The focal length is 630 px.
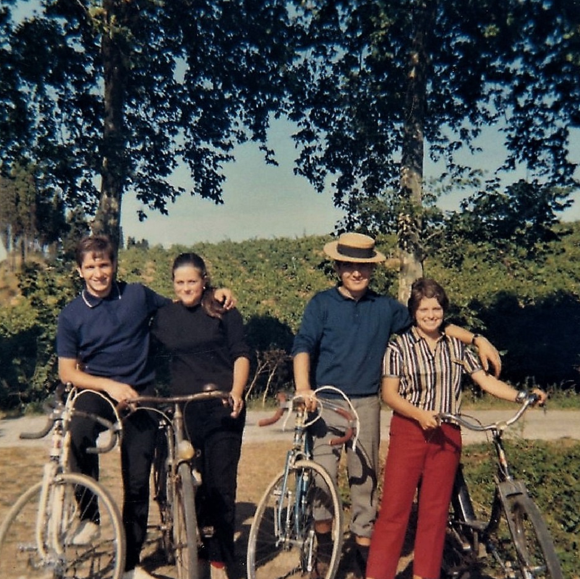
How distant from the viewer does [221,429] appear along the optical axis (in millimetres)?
3307

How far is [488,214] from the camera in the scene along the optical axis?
5.70 meters

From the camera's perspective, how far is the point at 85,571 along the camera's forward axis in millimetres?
3144

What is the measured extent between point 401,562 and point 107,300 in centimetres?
238

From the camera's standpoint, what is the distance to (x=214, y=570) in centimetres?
332

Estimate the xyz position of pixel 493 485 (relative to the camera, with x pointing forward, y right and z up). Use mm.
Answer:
(5068, 1646, -1586)

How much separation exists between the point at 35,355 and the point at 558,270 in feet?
20.0

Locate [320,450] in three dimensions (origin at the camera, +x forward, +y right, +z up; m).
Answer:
(3.36, 0.16, -0.86)

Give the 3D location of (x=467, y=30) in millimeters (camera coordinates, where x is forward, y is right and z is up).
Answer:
(5244, 1483, 2167)

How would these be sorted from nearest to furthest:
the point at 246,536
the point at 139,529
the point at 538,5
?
1. the point at 139,529
2. the point at 246,536
3. the point at 538,5

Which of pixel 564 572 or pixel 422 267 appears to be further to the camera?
pixel 422 267

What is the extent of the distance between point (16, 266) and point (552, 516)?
5.10m

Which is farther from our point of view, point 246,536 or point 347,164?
point 347,164

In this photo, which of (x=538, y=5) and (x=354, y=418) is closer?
(x=354, y=418)

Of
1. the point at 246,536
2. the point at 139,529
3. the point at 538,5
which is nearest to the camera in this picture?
the point at 139,529

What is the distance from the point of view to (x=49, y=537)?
2910mm

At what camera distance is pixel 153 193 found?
17.1 feet

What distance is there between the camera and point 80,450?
3182mm

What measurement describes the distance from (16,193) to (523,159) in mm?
4434

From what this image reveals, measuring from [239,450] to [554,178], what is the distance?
4.17m

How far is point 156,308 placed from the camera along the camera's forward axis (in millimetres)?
3517

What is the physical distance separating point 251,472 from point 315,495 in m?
2.47

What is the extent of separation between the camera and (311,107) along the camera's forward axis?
530cm
